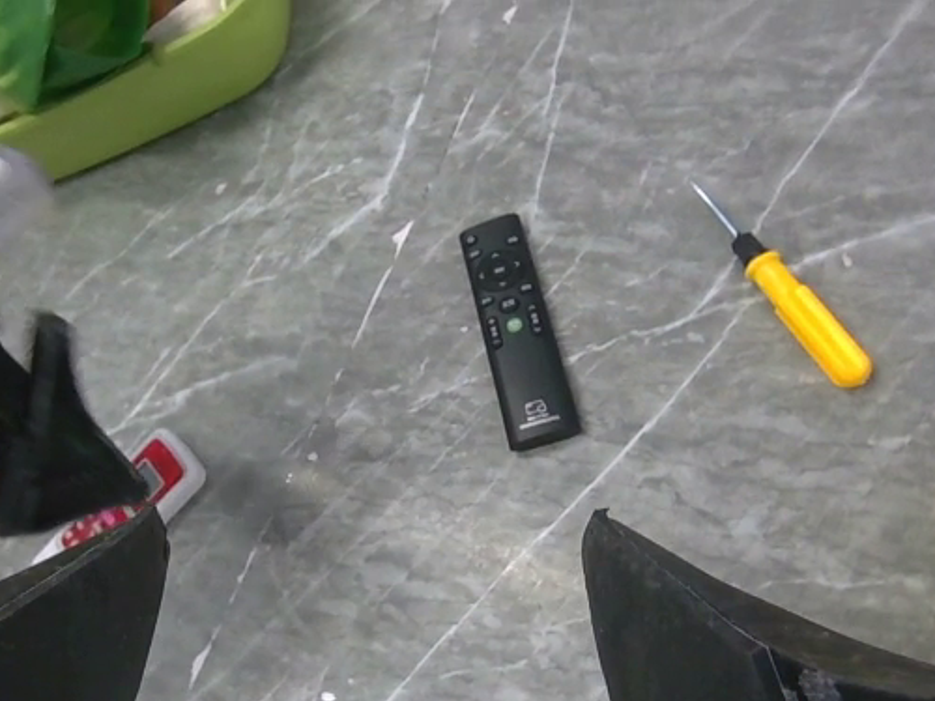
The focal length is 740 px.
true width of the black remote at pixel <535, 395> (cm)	3.8
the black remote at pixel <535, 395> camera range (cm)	40.1
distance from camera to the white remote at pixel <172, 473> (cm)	47.0
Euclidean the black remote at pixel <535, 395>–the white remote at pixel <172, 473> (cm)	23.4
